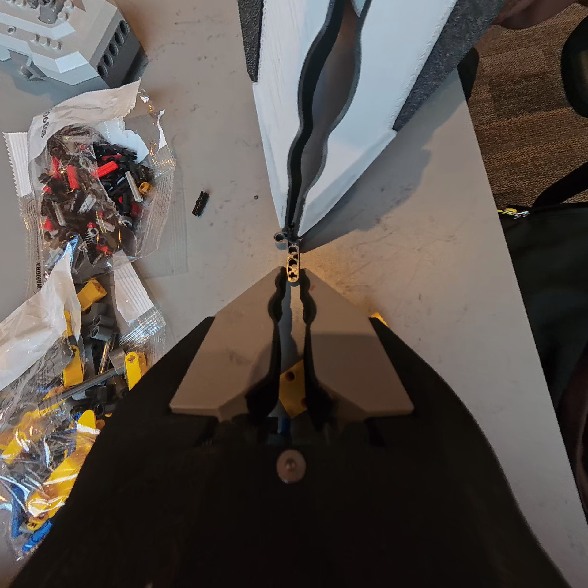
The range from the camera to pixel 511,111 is 853 mm.
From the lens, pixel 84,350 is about 146 mm away.
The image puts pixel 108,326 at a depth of 155 mm.
